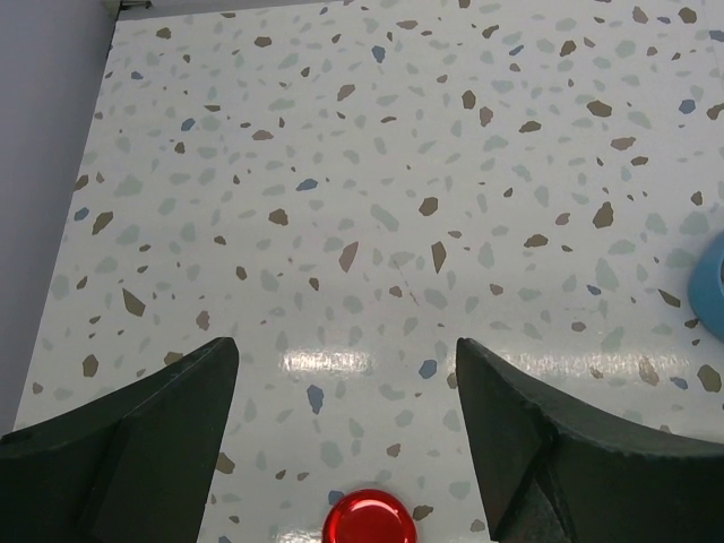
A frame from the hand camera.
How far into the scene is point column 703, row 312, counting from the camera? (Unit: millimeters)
307 millimeters
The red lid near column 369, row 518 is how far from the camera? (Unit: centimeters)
29.3 centimeters
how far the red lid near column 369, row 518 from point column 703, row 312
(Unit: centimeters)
27.3 centimeters
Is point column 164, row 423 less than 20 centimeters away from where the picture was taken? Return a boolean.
True
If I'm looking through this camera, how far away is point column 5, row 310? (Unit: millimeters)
383 millimeters
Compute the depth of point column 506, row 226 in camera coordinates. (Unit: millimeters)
361 millimeters
